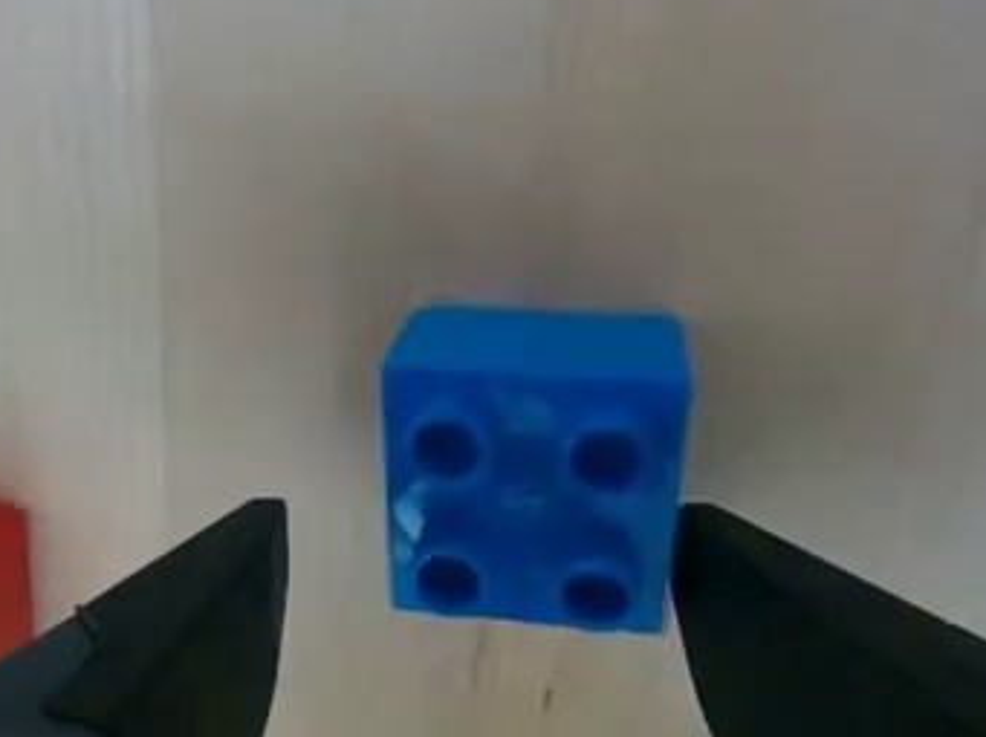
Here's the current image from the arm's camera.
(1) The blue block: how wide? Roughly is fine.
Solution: 30 millimetres
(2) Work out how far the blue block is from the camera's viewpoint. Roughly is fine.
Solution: 95 millimetres
